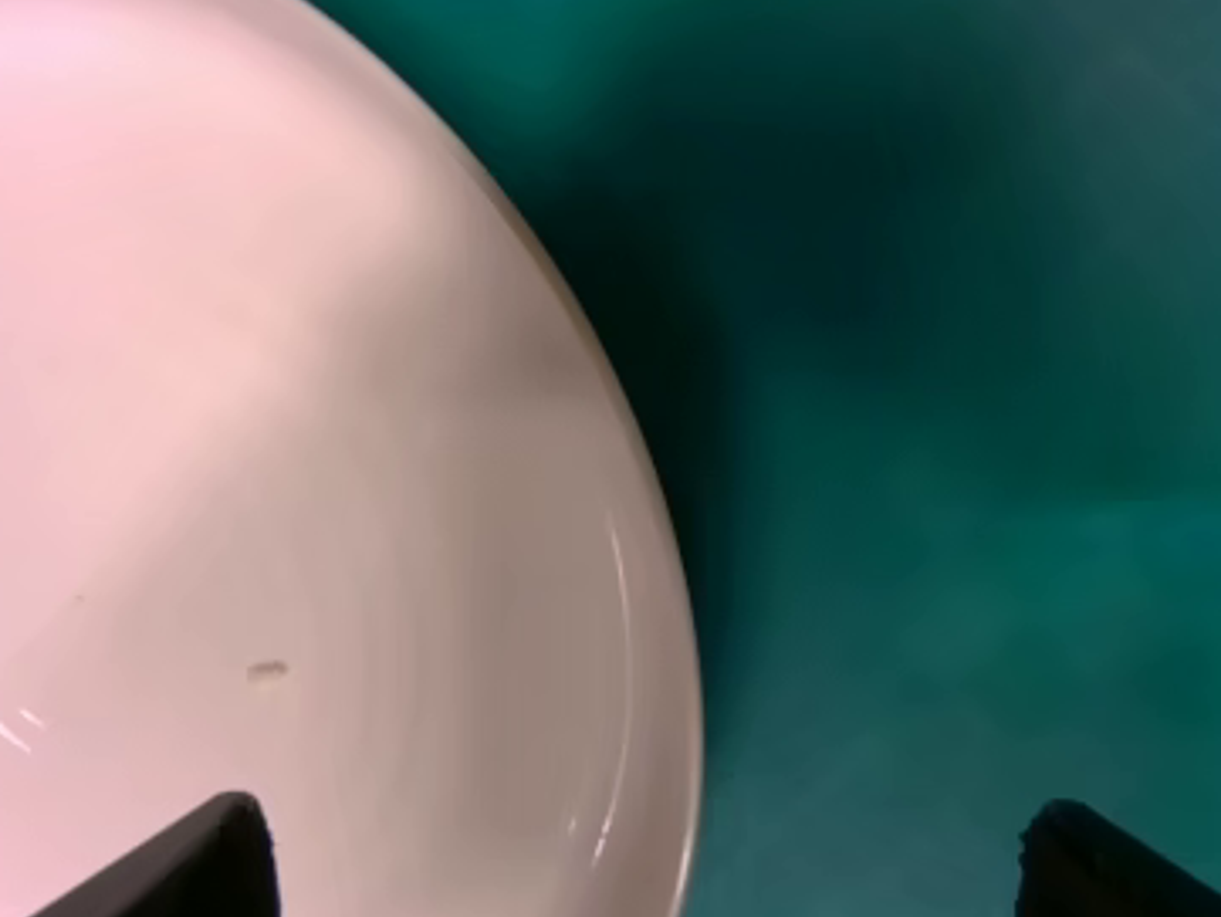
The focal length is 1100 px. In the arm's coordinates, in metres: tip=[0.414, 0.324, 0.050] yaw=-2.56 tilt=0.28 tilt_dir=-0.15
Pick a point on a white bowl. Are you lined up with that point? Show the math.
White bowl: pixel (116, 495)
Where the gripper would land: (725, 634)
Offset right in the picture ≈ -0.087 m
Offset up in the picture ≈ 0.013 m
Picture right, in the arm's axes = (cos(yaw), sin(yaw)) = (cos(-2.56), sin(-2.56)) = (-0.836, -0.549)
Picture up, in the arm's axes = (-sin(yaw), cos(yaw)) = (0.549, -0.836)
Move = offset right · picture right + offset up · picture up = -0.087 · (-0.836, -0.549) + 0.013 · (0.549, -0.836) = (0.080, 0.037) m
Goal = tip + move = (0.414, 0.324) + (0.080, 0.037) = (0.494, 0.361) m
Length of the move = √(0.080² + 0.037²) = 0.088 m
Lined up (within 0.02 m)? 0.088 ≥ 0.02, so no
